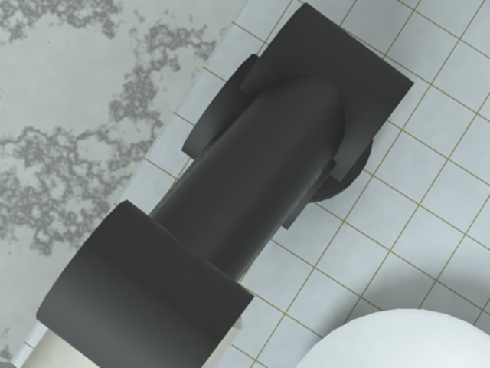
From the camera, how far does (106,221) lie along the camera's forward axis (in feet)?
1.748

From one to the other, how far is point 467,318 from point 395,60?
147 millimetres

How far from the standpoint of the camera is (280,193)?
59.1 centimetres

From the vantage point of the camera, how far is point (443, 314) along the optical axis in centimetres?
82.6

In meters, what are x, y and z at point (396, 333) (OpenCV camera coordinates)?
(0.081, 0.080, 0.831)

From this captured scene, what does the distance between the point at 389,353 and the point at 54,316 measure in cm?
33.6

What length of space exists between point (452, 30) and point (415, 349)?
177 millimetres

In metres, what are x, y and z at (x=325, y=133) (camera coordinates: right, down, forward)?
(0.032, -0.020, 0.622)

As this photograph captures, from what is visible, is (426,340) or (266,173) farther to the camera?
(426,340)

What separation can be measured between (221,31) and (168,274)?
1.004 meters

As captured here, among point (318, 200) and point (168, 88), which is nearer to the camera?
point (318, 200)

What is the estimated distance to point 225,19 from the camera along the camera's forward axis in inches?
59.83

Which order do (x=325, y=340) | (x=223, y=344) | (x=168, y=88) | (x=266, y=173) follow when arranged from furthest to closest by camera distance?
(x=168, y=88)
(x=325, y=340)
(x=223, y=344)
(x=266, y=173)

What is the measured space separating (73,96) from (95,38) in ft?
0.201

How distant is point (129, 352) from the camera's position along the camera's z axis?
1.733 feet

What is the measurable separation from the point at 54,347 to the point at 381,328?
9.06 inches

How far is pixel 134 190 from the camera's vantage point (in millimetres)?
851

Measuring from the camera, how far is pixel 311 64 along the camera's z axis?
63.7cm

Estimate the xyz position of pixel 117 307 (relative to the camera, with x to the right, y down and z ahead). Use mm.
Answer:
(-43, 42, 525)

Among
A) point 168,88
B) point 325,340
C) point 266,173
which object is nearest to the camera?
point 266,173

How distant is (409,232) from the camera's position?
2.787 feet

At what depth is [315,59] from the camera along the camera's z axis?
2.090 feet
